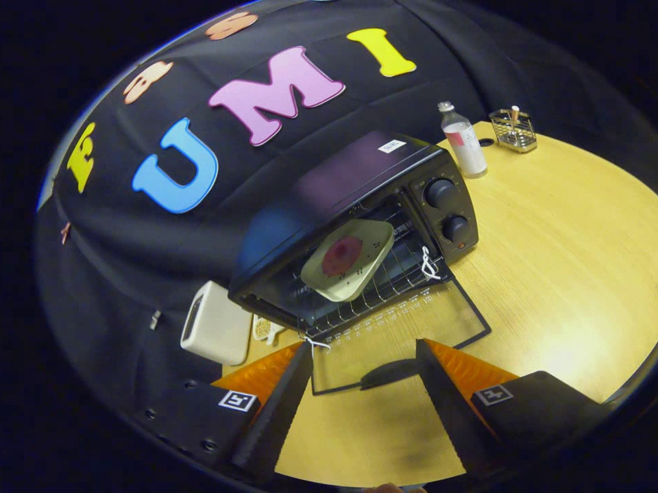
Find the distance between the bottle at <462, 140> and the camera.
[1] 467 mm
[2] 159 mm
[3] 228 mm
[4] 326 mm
[4]
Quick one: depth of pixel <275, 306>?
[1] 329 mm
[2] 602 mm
[1]
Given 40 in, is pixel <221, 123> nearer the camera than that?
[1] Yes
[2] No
[1]
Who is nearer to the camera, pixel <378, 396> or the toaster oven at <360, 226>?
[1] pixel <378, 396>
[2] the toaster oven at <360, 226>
[1]
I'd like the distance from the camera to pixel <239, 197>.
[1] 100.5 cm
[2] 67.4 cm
[2]
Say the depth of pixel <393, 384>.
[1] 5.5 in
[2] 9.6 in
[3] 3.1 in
[2]
